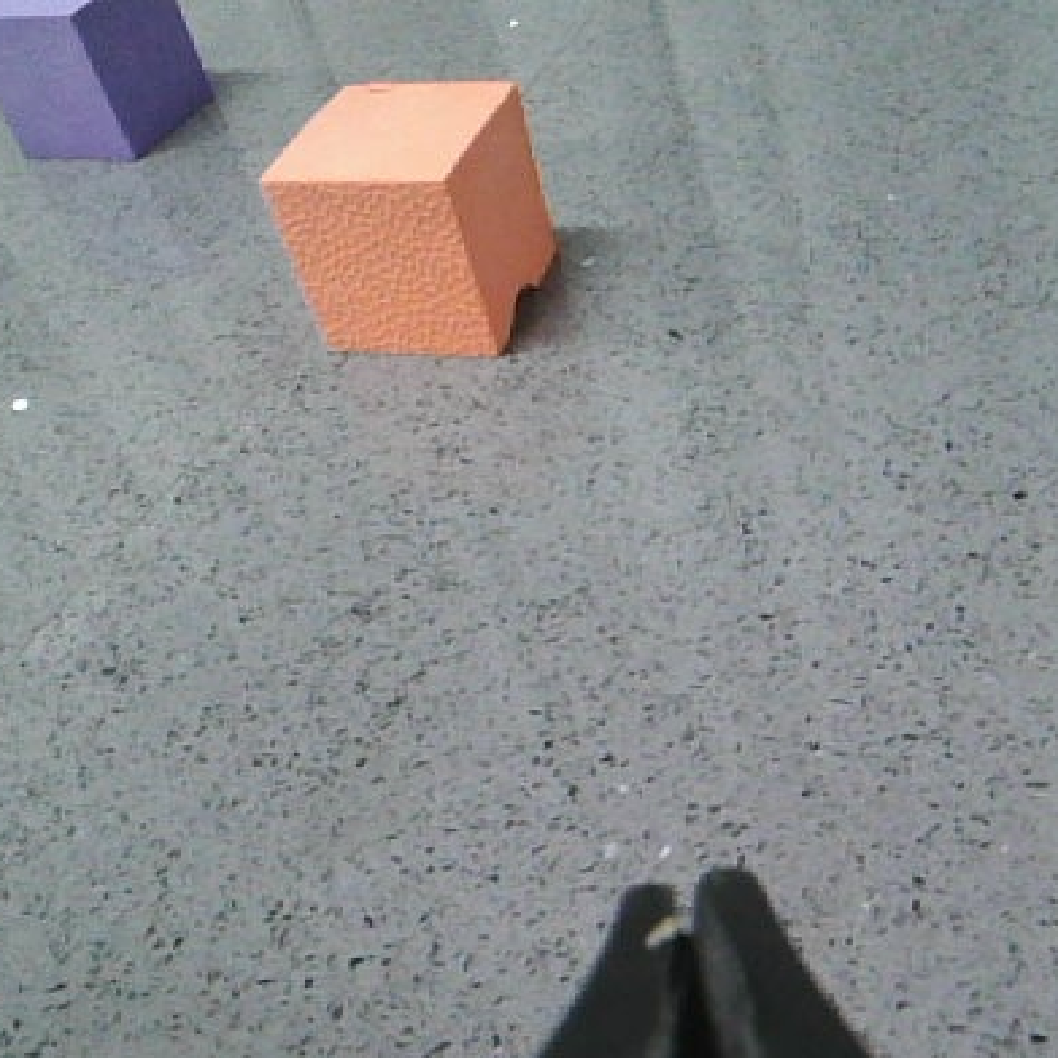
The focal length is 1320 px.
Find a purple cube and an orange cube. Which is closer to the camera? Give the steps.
Purple cube: pixel (95, 79), depth ≈ 53.3 cm
Orange cube: pixel (408, 190), depth ≈ 36.2 cm
Depths: 36.2 < 53.3
Closer: orange cube
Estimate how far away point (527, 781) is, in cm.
27.6
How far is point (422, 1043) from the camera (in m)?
0.237
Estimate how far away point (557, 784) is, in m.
0.274
